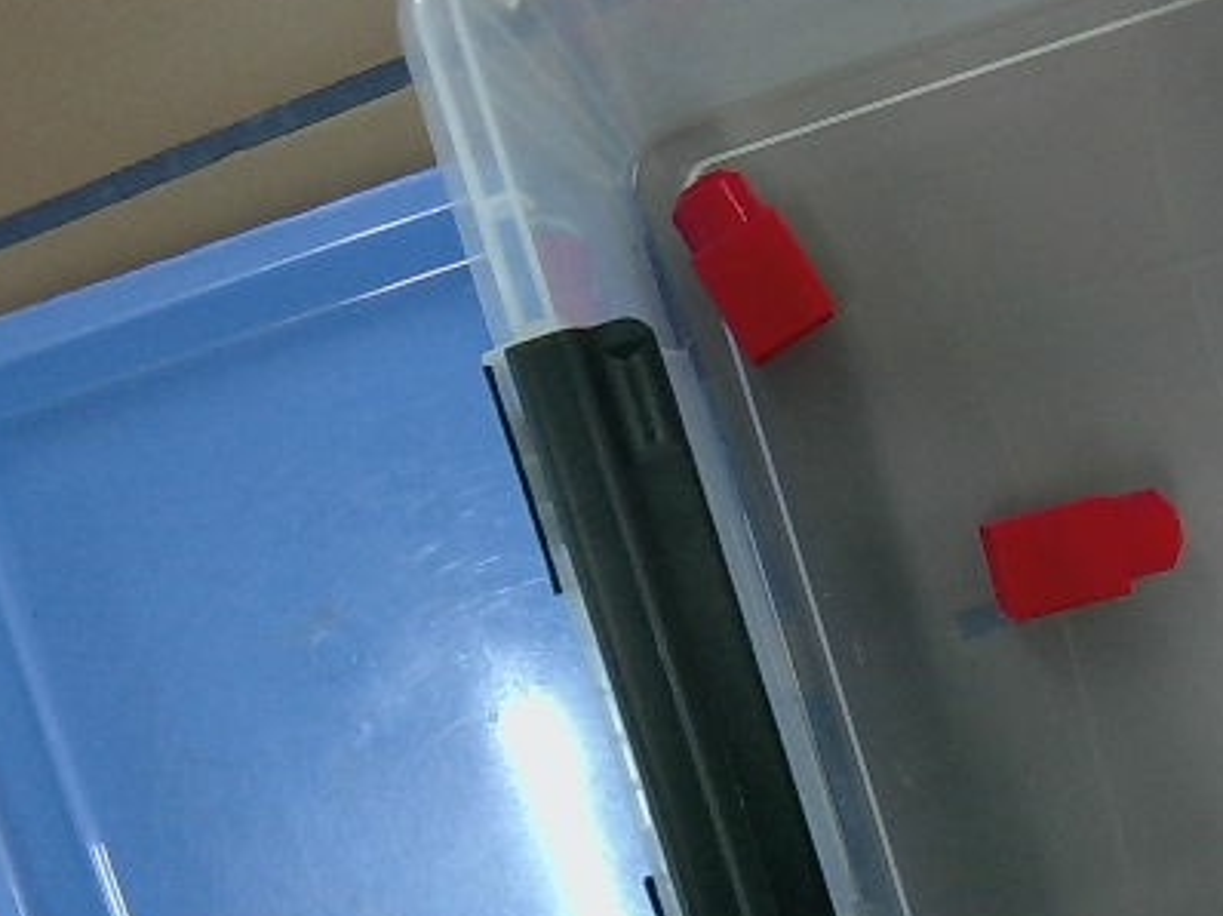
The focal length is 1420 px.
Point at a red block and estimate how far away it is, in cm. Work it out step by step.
Position in the image: (1073, 554)
Endpoints: (990, 576), (1180, 528)
Size in the image = sqrt((1180 - 990)^2 + (576 - 528)^2) = 196 px
Physical size ≈ 6.2 cm
Depth = focal length * physical size / size in the image = 1420 * 6.2 / 196 = 44.9 cm
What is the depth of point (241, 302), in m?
0.47
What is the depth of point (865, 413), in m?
0.47
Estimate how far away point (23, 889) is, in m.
0.48
